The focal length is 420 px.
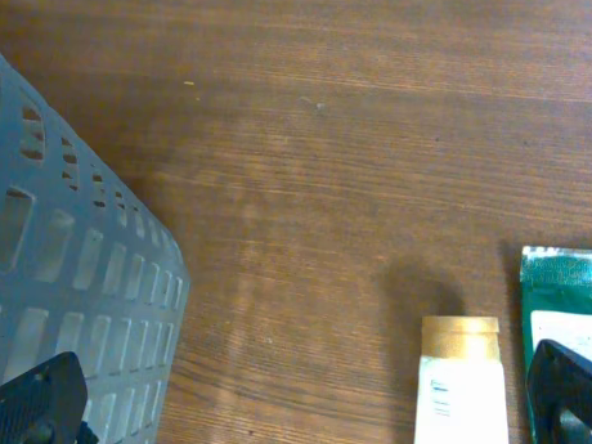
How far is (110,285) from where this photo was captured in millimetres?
204

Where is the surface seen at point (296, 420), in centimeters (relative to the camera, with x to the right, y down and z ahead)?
(0.0, 14.2, 29.8)

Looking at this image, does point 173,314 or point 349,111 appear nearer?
point 173,314

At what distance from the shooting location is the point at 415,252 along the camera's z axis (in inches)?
12.62

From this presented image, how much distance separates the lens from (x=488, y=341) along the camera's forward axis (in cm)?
25.3

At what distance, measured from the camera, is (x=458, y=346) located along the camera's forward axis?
0.26 m

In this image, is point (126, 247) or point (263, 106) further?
point (263, 106)

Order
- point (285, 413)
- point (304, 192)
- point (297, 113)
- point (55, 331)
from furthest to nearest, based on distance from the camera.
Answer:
point (297, 113) > point (304, 192) > point (285, 413) > point (55, 331)

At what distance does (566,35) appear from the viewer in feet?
1.17

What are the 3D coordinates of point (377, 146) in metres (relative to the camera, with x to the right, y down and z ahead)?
(0.068, -0.064, 0.351)

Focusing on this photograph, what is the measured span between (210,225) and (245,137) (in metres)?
0.09

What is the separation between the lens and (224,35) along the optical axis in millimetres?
409

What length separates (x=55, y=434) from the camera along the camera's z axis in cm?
8.4

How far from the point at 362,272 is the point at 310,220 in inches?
2.30

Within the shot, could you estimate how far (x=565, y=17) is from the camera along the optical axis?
0.36 metres

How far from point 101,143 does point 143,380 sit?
0.23 meters

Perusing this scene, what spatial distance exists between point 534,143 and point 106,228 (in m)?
0.32
